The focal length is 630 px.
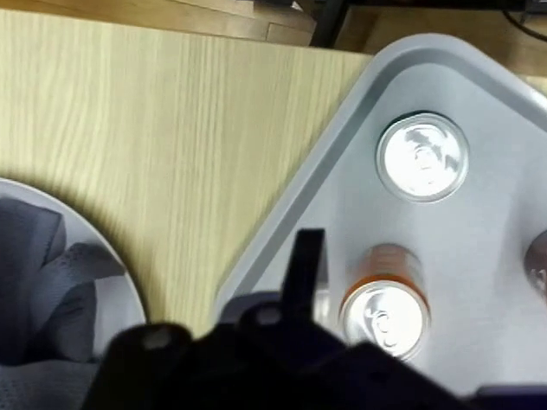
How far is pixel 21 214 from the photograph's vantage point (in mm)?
520

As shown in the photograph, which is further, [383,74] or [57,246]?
[57,246]

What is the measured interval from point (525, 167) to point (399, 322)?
0.534 ft

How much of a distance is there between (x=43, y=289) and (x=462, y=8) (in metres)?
0.813

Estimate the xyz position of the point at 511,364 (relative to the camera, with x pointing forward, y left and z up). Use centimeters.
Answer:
(46.9, -18.2, -12.4)

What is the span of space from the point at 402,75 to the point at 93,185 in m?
0.253

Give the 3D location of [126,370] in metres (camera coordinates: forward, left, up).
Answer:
(0.105, 0.022, -0.026)

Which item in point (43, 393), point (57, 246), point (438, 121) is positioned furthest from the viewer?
point (57, 246)

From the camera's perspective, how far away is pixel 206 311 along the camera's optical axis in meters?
0.515

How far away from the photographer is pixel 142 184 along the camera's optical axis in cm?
51.1

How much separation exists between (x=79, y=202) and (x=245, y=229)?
0.431 ft

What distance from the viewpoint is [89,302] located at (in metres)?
0.524

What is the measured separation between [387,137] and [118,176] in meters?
0.237

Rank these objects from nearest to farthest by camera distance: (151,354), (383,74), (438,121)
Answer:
(151,354) → (438,121) → (383,74)

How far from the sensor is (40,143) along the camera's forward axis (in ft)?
1.715

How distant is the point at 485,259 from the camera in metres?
0.462

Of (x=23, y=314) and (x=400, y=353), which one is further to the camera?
(x=23, y=314)

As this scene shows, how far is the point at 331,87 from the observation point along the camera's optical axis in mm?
473

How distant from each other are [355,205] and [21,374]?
10.06 inches

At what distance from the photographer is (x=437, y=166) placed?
36.0 cm

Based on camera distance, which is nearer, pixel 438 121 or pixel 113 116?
pixel 438 121

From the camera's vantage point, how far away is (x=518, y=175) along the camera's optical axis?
1.471 ft

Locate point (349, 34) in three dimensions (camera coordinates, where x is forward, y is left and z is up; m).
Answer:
(1.149, -0.140, 0.316)
